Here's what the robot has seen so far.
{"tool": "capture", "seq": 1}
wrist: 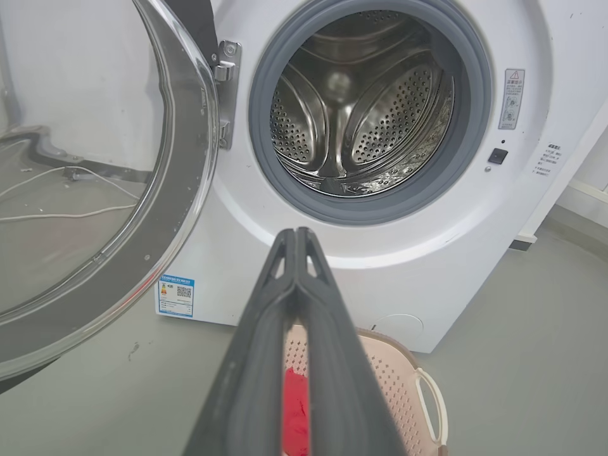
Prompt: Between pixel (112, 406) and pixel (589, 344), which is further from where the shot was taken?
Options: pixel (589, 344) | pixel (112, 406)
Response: pixel (589, 344)

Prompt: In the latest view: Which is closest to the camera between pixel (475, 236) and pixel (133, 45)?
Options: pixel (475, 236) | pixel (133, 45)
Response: pixel (133, 45)

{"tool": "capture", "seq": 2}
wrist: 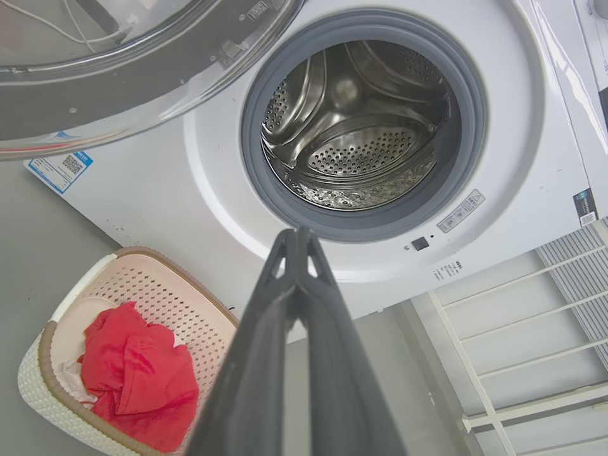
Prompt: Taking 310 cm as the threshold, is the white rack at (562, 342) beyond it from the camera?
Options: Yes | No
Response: No

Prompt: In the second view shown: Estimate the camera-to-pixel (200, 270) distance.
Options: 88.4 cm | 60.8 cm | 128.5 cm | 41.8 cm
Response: 60.8 cm

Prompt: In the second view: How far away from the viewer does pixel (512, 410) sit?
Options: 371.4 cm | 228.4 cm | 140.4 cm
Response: 140.4 cm

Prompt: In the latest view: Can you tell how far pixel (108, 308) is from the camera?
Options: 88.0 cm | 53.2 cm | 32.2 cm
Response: 53.2 cm

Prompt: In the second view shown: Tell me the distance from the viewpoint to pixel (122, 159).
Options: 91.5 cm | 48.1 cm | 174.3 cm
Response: 48.1 cm

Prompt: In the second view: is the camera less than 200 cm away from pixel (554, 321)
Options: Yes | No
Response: Yes

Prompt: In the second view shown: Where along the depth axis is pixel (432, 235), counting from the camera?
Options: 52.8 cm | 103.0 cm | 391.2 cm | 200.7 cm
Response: 52.8 cm

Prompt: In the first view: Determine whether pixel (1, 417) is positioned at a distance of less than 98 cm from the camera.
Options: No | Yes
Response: Yes

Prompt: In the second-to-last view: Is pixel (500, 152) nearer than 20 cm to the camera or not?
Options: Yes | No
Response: No

